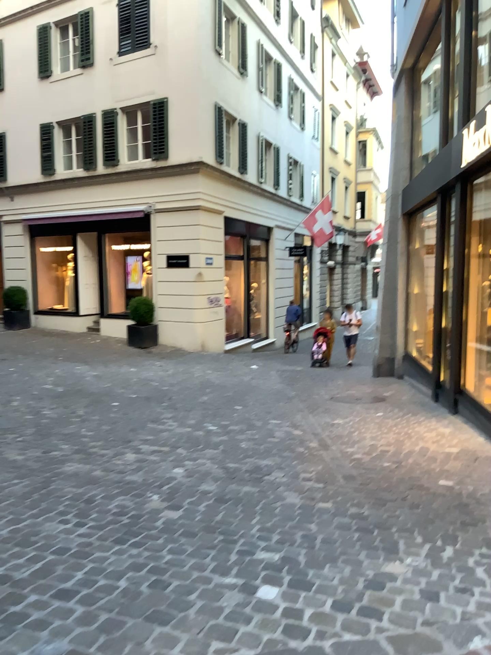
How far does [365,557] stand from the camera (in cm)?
245

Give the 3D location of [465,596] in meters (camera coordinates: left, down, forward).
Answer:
(-0.86, 1.08, 2.13)

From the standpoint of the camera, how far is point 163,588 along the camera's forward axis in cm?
216

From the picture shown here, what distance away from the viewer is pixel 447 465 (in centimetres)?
409

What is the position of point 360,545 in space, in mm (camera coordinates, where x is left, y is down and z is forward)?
(-552, 1067, 2590)

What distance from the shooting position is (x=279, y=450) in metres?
4.48

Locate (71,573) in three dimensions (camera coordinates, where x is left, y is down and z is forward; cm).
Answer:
(72, 105, 226)

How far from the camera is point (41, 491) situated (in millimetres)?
3262

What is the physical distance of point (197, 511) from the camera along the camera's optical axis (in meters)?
2.97

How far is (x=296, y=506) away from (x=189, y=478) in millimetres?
826

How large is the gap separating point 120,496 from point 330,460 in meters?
1.70

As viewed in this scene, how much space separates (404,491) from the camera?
11.3 feet

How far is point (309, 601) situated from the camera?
208 centimetres

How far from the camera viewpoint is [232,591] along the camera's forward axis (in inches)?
84.4
